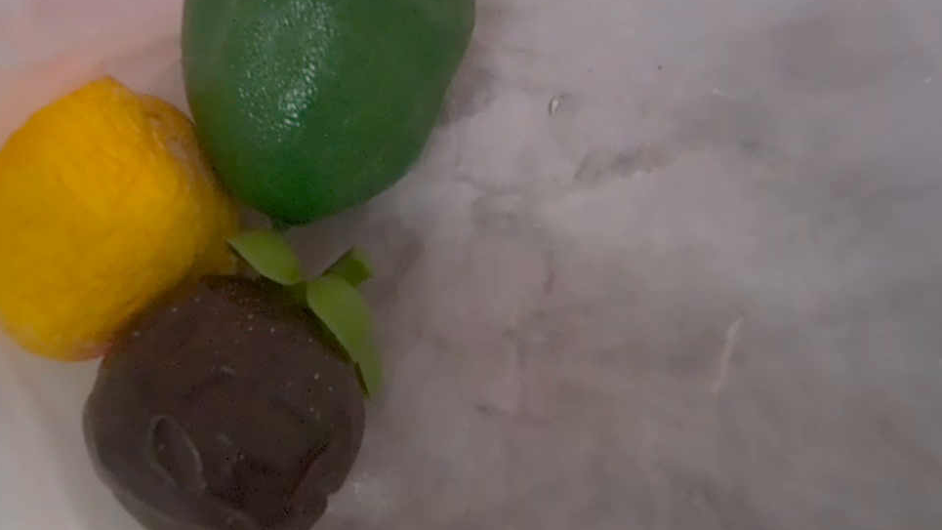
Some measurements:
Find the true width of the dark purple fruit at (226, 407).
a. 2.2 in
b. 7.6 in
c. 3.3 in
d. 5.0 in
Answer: a
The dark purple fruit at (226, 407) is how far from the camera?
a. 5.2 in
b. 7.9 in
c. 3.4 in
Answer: a
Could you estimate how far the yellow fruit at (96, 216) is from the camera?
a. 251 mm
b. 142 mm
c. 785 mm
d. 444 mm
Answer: b
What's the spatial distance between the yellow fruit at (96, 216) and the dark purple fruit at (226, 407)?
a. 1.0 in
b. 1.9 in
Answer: b
